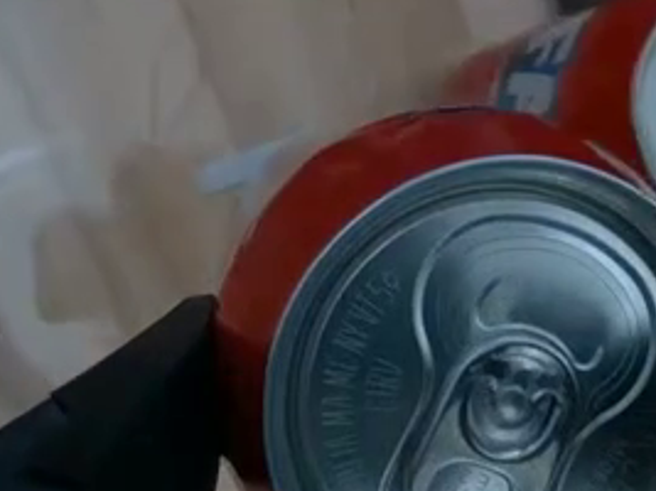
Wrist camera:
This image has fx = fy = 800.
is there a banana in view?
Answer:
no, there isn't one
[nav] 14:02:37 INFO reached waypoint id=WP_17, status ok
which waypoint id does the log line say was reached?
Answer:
WP_17
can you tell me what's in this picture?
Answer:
a close-up of the silver top of a red drink can, with another red can behind it, a dark gripper part at the lower left and a blurry pale beige background.
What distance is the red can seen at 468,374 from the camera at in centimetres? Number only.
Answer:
8.3
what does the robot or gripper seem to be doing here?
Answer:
it looks like it's picking up or handling a drink can.
